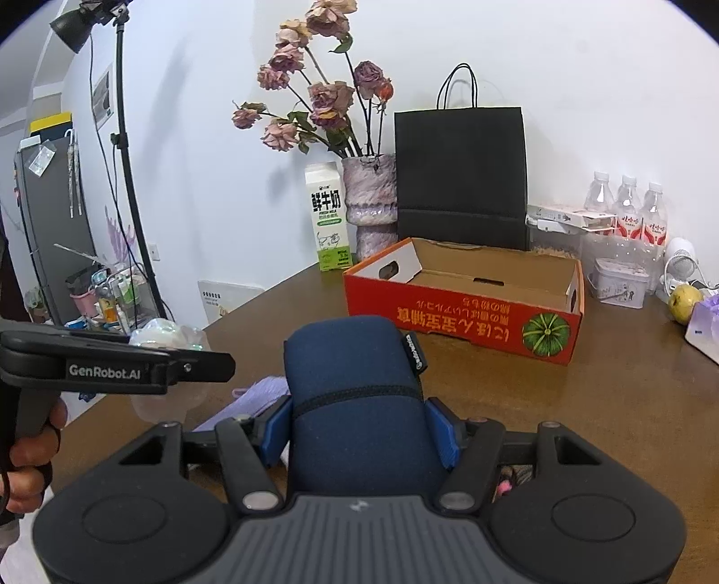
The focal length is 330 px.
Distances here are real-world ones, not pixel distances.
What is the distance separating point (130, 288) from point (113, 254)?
62.7 centimetres

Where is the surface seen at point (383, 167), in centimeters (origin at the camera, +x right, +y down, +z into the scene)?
(4.6, -30.7, 60.4)

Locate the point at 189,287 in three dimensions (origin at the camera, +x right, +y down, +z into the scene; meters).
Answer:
(-0.771, -0.163, 1.365)

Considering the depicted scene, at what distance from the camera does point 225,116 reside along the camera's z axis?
855 millimetres

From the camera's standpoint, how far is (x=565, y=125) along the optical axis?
0.47 meters

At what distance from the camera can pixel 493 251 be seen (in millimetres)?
550

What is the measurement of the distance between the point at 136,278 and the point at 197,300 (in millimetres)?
484

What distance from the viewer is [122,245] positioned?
1.57 m

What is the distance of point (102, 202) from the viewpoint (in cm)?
156.8

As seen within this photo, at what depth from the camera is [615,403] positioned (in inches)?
10.76

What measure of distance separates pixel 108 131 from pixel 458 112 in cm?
191.7

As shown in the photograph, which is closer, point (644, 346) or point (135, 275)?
point (644, 346)

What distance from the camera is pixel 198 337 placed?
198mm

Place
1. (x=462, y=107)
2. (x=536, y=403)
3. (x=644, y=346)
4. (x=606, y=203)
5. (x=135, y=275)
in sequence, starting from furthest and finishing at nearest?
(x=135, y=275) > (x=462, y=107) > (x=606, y=203) > (x=644, y=346) > (x=536, y=403)

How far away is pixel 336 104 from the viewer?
1.632ft

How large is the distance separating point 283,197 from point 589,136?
79.6 cm

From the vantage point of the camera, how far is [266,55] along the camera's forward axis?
689 millimetres

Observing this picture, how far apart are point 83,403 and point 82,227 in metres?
1.33

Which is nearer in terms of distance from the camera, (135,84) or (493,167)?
(493,167)

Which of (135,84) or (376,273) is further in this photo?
(135,84)

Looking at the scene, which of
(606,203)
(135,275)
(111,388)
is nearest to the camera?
(111,388)

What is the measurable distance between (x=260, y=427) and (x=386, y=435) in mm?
43

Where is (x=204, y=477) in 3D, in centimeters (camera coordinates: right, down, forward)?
(-14.0, 13.7, 25.3)
